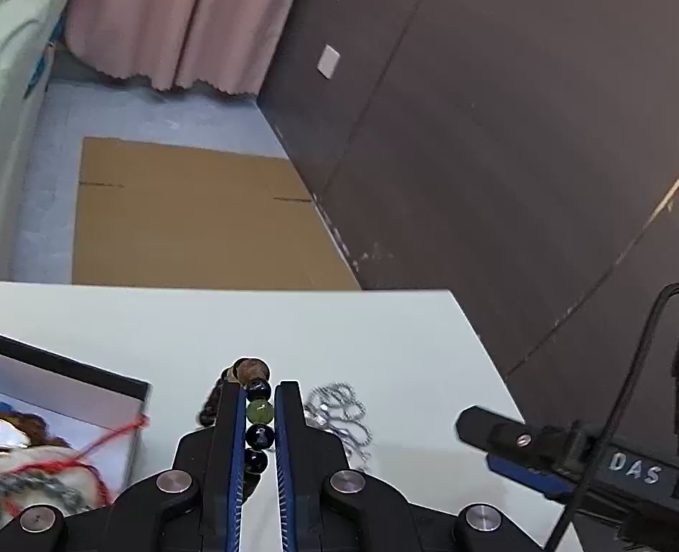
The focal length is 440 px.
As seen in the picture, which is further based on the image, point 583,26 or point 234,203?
point 234,203

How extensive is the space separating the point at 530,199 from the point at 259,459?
28.90 inches

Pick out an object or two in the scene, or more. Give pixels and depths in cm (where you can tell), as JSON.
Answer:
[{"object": "tangled silver chain", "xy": [342, 418]}, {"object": "white table", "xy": [382, 328], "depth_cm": 36.4}, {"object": "dark wall", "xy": [540, 105], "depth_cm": 69.4}, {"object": "black jewelry box", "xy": [16, 450], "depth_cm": 14.7}]

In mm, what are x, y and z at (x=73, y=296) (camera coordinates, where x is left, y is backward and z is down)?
(172, -250, 13)

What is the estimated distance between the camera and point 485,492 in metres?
0.289

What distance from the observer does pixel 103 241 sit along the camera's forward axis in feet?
2.805

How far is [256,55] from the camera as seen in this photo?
4.806 feet

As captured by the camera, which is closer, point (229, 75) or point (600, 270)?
point (600, 270)

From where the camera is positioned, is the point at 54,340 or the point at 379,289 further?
the point at 379,289

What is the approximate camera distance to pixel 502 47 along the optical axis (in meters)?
0.747

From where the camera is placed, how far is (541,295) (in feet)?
2.314

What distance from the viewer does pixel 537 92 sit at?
2.281ft

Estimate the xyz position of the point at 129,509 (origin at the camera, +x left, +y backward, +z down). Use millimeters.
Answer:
(33, -60, 39)

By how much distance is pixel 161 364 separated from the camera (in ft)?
0.822

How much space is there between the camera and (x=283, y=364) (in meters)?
0.295

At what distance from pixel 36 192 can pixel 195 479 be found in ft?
3.509

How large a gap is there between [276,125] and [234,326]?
1364 mm

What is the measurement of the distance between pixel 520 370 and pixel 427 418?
1.620 ft
